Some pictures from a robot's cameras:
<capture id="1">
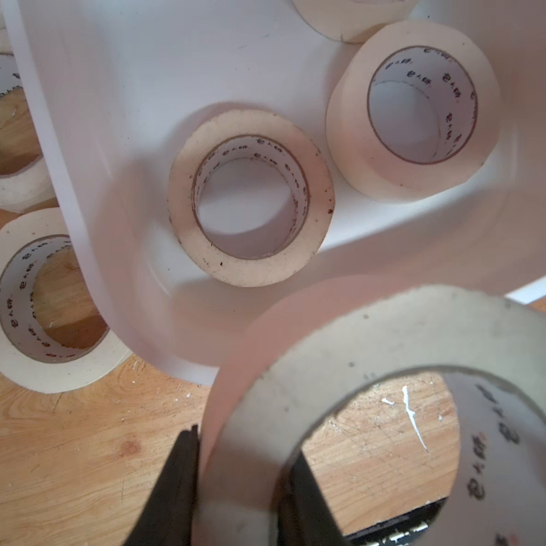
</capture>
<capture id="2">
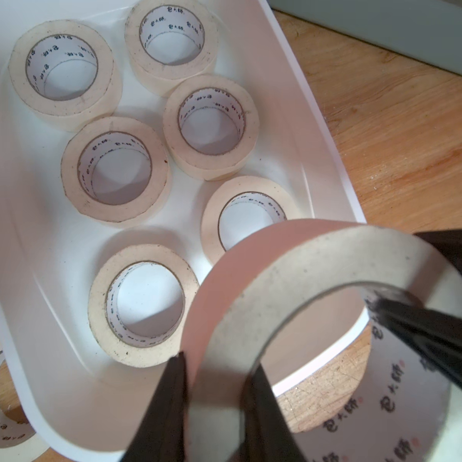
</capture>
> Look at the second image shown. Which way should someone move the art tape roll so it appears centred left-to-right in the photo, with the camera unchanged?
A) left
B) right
B
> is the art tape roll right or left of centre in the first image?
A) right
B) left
A
